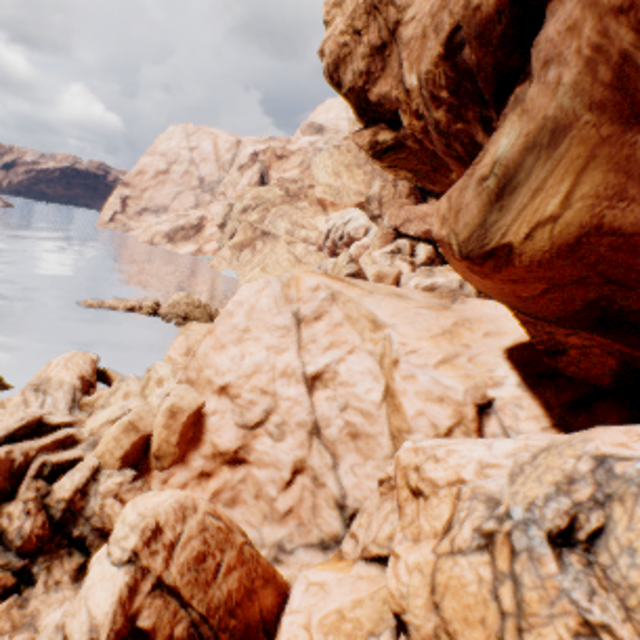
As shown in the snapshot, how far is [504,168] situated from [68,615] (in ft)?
38.7

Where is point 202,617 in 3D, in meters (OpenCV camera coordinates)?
(-2.42, 5.82, 13.62)

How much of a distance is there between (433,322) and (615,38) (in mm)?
9383

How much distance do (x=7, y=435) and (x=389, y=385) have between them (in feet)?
36.5

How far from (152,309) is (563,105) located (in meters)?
56.3

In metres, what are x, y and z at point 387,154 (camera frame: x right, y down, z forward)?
(4.68, -12.41, 49.70)

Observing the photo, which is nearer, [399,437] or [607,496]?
[607,496]

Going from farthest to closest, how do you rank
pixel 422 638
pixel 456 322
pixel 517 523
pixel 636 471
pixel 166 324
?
pixel 166 324, pixel 456 322, pixel 422 638, pixel 517 523, pixel 636 471

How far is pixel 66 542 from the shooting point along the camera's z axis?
61.3ft

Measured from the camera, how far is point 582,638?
973cm

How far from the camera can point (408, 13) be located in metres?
44.1

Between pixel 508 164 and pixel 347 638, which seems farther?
pixel 347 638

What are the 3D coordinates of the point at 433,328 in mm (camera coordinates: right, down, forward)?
(2699, 126, 17350)

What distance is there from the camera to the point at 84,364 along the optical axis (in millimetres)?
23999

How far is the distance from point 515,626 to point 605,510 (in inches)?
83.6

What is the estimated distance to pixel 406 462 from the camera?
13909 mm

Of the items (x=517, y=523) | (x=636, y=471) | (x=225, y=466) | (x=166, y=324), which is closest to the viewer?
(x=636, y=471)

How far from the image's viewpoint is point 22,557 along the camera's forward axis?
58.9 feet

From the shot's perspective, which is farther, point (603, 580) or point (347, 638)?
point (347, 638)

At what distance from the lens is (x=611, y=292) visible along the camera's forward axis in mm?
11207

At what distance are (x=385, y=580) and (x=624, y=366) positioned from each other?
6.40 metres

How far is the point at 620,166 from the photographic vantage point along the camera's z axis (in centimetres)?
978

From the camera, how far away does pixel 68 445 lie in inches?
785
